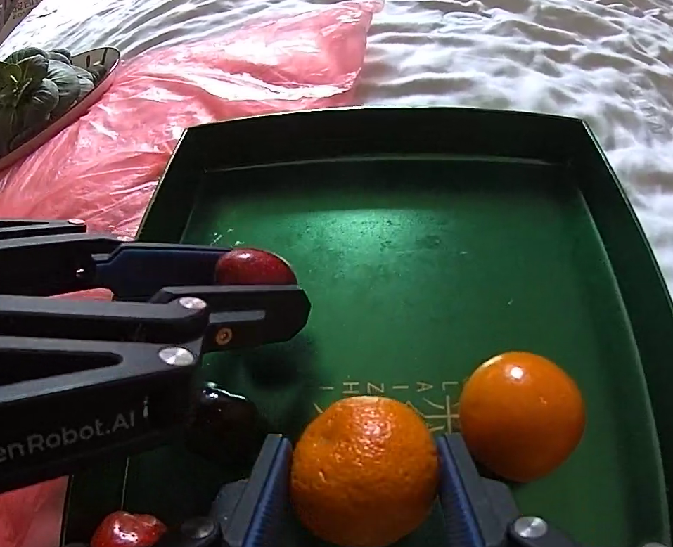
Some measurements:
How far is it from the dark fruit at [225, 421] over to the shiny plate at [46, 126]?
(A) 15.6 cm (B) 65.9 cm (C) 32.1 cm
C
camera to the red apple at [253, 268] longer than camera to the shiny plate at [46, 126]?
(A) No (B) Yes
A
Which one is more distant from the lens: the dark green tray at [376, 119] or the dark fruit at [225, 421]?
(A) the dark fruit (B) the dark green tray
B
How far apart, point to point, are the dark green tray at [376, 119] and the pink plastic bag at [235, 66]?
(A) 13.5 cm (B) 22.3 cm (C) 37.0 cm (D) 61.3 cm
A
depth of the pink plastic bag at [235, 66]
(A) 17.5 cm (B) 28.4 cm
B
